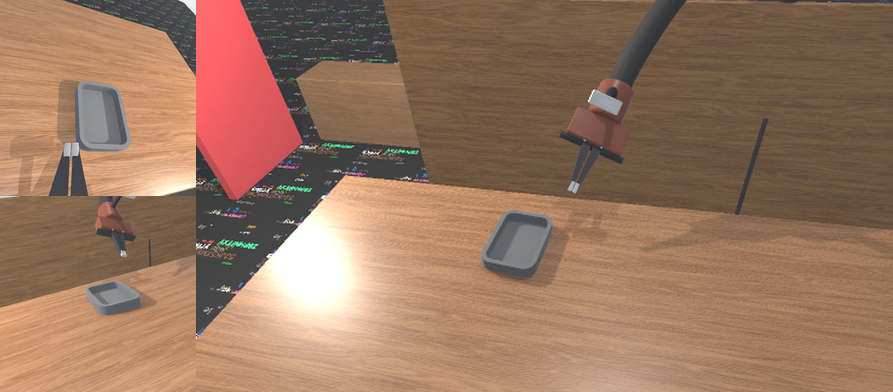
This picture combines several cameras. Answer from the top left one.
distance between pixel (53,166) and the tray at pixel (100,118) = 4.9 inches.
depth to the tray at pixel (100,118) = 10.9 inches.
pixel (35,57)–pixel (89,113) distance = 6.8 inches.
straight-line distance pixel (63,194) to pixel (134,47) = 19.4 inches.
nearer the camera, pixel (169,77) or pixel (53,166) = Pixel (53,166).
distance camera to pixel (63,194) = 3.7 inches.
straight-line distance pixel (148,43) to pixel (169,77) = 6.4 inches.
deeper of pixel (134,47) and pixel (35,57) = Pixel (134,47).
